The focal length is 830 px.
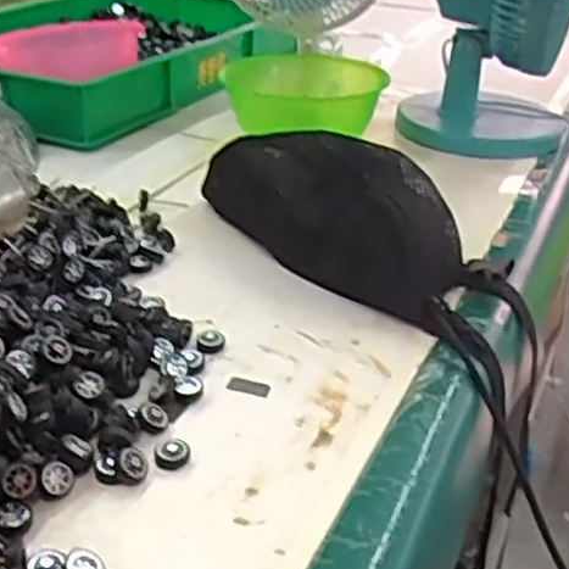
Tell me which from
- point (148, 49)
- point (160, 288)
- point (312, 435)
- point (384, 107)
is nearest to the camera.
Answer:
point (312, 435)

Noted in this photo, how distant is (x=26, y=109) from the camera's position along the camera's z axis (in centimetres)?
91.6

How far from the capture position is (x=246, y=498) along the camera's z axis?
460 mm

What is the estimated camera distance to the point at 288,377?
556 mm

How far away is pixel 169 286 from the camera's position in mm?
651

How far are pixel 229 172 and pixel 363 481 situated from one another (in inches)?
14.16

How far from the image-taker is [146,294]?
2.074 ft

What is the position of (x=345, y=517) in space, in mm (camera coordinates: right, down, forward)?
(32, 123, 447)

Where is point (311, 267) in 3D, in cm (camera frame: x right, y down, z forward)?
(2.1, -1.4, 65.9)

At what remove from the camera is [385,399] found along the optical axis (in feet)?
1.768

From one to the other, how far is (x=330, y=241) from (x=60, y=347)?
24.0 cm

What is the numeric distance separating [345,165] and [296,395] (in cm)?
22.2

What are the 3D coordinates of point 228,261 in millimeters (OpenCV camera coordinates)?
(-48, -20, 702)

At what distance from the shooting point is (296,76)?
3.356ft

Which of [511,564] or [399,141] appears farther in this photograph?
[511,564]

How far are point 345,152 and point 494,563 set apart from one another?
1.001 meters

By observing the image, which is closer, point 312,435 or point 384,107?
point 312,435

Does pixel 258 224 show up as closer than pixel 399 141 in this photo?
Yes

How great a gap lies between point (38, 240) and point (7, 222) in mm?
396

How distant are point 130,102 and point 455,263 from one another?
1.468 ft

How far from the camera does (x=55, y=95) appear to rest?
2.909 feet

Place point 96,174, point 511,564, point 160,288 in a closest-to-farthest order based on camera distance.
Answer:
point 160,288 < point 96,174 < point 511,564

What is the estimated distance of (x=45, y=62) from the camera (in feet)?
3.235
